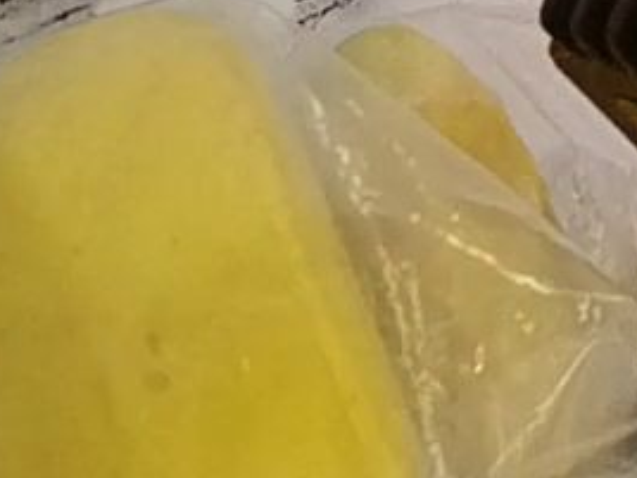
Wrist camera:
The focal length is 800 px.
### Depth of the spot at x=143, y=450 from the viewer? In millimeters, please. Roughly is fine. Reply in plain English.
Maybe 73 millimetres.

### Report the depth value at the spot at x=229, y=334. In millimeters, please. Roughly is fine. Reply in plain English.
It's roughly 78 millimetres from the lens.

### Distance between the spot at x=167, y=224 and the spot at x=531, y=117 please
In millimeters, please. Roughly is fine. Reply in plain English.
Around 167 millimetres.

### Judging by depth only, is the spot at x=72, y=13 nearer to the viewer than the spot at x=13, y=272?
no

### Let me know the depth of the spot at x=512, y=67. In millimeters, please. Roughly is fine. Reply in plain English.
It's about 225 millimetres away.

### How far is the spot at x=229, y=334 away from the spot at x=72, y=13? In millimeters, please. Roughly is fine. Reply in plain English.
Roughly 76 millimetres.

### Tell which is farther away: the spot at x=167, y=224 or the spot at x=531, y=117. Reply in plain English.
The spot at x=531, y=117 is more distant.

